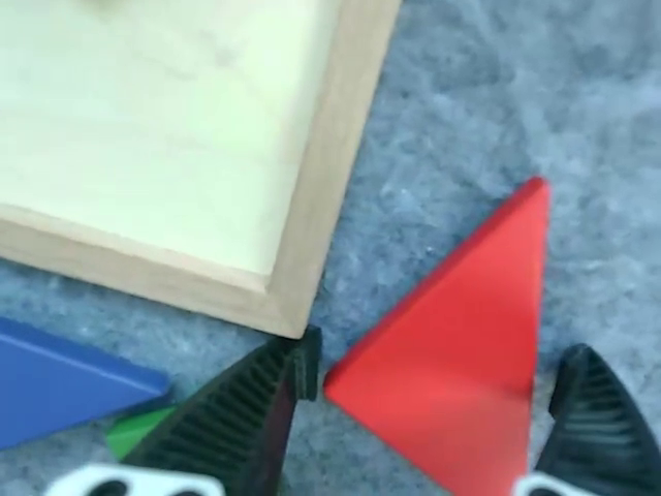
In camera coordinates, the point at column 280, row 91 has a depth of 9.1 centimetres.
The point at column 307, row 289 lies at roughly 10.1 centimetres from the camera.
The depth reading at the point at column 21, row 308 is 11.5 centimetres.
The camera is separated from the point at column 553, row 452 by 8.0 centimetres.
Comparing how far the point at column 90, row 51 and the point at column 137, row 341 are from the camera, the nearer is the point at column 90, row 51.
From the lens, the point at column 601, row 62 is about 8.9 centimetres away.
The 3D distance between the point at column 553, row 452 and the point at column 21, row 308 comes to 12.2 centimetres.
